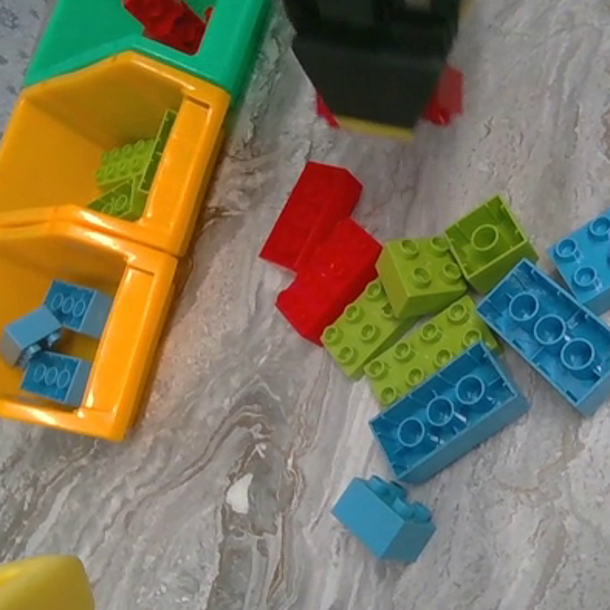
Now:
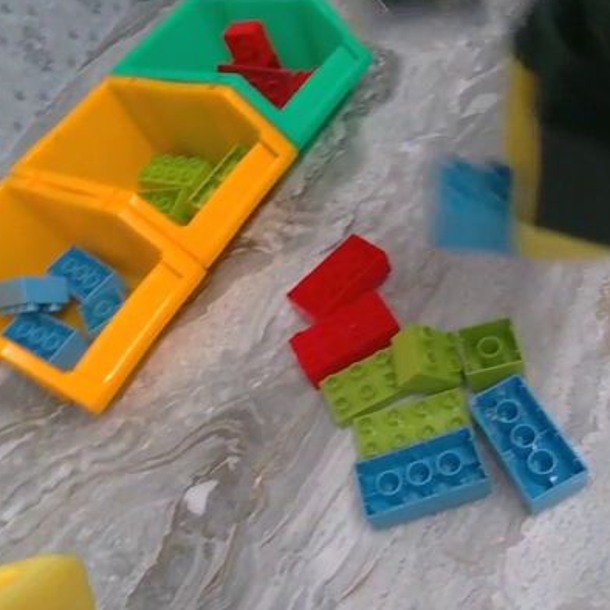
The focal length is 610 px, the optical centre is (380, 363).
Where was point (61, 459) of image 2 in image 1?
[110, 492]
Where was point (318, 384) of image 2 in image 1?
[319, 341]
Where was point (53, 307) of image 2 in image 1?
[50, 344]
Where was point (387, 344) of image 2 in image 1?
[375, 273]
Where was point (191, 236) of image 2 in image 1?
[148, 227]
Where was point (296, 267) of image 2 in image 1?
[268, 219]
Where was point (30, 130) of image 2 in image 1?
out of view
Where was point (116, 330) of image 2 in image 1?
[108, 352]
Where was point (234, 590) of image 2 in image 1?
[297, 582]
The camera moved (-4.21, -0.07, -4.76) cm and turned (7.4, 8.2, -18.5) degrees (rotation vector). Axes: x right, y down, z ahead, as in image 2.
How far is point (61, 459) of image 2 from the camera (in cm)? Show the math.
In image 1: (110, 492)
Lens distortion: small
With the camera's turn undone = (110, 492) rotated by (-7.4, -8.2, 18.5) degrees = (-55, 471)
Parallax in x = -55 - 61 = -116 px
Pixels from centre = -55 - 380 = -435 px
Depth = (focal length * move right - pixels from centre * move ahead) / parallax = (610 * (-4.21) - (-435) * (-4.76)) / (-116) = (-2568.1 - 2070.6) / (-116) = -4638.7 / (-116) = 40.0 cm
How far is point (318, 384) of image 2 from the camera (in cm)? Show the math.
In image 1: (319, 341)
Lens distortion: small
With the camera's turn undone = (319, 341) rotated by (-7.4, -8.2, 18.5) degrees = (228, 386)
Parallax in x = 228 - 318 = -90 px
Pixels from centre = 228 - 380 = -152 px
Depth = (focal length * move right - pixels from centre * move ahead) / parallax = (610 * (-4.21) - (-152) * (-4.76)) / (-90) = (-2568.1 - 723.52) / (-90) = -3291.62 / (-90) = 36.6 cm
